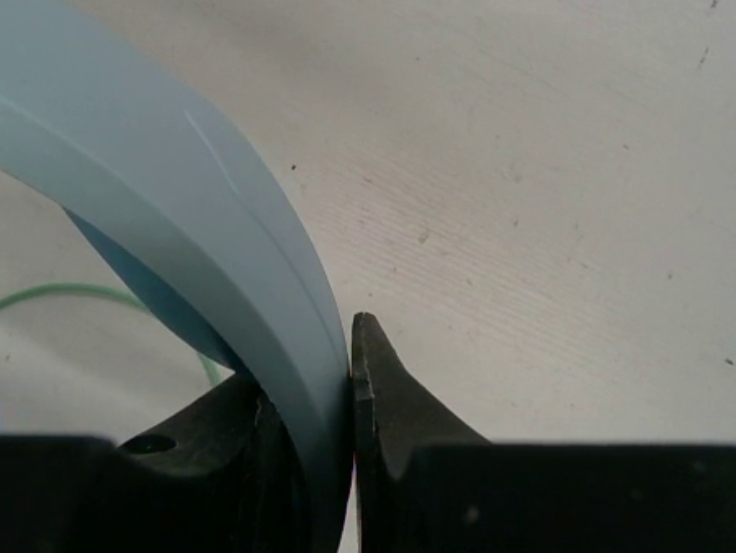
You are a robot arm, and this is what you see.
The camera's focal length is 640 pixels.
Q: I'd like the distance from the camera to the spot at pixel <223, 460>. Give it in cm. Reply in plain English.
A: 7.0 centimeters from the camera.
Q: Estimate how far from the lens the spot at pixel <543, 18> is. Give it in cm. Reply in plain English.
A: About 32.5 centimeters.
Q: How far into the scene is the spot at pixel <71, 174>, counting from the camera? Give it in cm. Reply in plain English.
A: It's roughly 6.7 centimeters from the lens.
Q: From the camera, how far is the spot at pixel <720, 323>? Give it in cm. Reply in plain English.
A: Close to 32.2 centimeters.
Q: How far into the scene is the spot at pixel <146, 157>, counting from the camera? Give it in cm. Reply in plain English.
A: About 7.4 centimeters from the camera.
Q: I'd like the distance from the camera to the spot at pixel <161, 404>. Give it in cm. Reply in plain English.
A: Maybe 32.3 centimeters.
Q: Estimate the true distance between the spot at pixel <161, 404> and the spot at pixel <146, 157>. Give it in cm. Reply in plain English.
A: Best guess: 27.2 centimeters.
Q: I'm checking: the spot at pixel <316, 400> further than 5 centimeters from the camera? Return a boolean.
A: true
